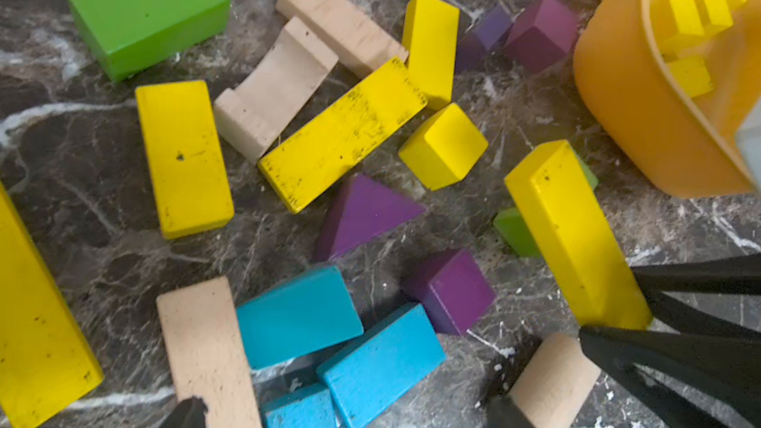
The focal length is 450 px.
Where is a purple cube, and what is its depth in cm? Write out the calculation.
Pixel: (449, 284)
Edges: (426, 311), (478, 268)
Span in the image = sqrt((478 - 426)^2 + (311 - 268)^2) = 67 px
Physical span ≈ 3.3 cm
Depth = focal length * physical span / span in the image = 450 * 3.3 / 67 = 22.2 cm
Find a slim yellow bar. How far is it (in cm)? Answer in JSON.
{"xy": [22, 333], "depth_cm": 16.2}
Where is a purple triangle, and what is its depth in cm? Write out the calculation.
Pixel: (370, 210)
Edges: (343, 183), (371, 239)
Span in the image = sqrt((371 - 343)^2 + (239 - 183)^2) = 63 px
Physical span ≈ 2.8 cm
Depth = focal length * physical span / span in the image = 450 * 2.8 / 63 = 20.0 cm
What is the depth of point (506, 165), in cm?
28.2
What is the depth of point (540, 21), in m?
0.28
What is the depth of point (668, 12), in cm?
33.2
